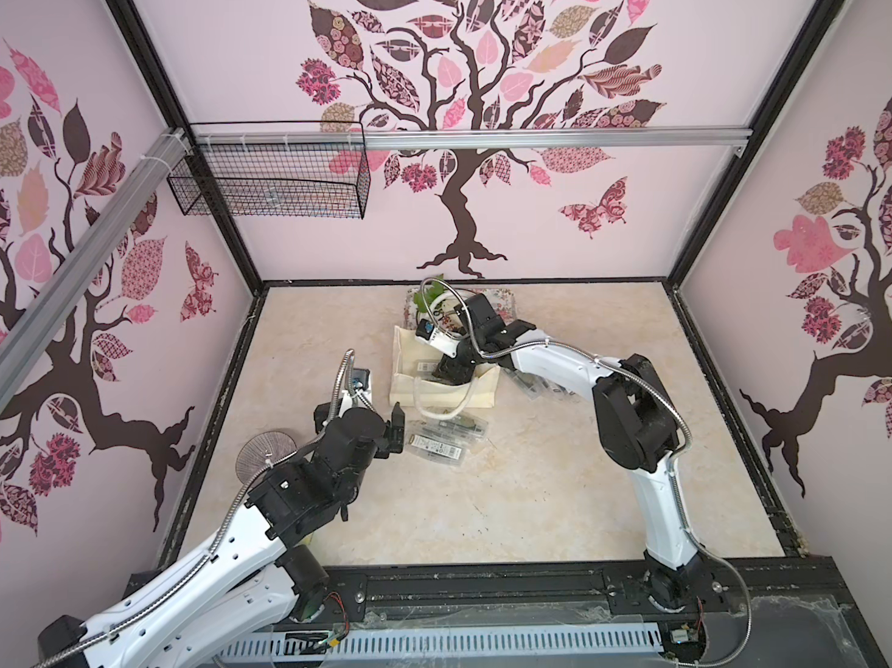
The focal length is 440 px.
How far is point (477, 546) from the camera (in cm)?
80.7
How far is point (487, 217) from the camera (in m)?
1.141
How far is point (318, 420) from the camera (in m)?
0.678
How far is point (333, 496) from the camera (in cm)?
53.7
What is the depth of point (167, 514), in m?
0.872
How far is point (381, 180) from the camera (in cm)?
104.0
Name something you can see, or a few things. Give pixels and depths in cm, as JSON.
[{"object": "black wire basket", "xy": [226, 175], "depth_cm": 97.7}]
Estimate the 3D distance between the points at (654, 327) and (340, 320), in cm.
81.7
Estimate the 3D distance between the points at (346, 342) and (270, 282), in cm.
33.7
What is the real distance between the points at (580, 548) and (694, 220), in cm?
85.4
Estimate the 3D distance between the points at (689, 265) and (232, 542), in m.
1.219
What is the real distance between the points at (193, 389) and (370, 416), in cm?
56.5
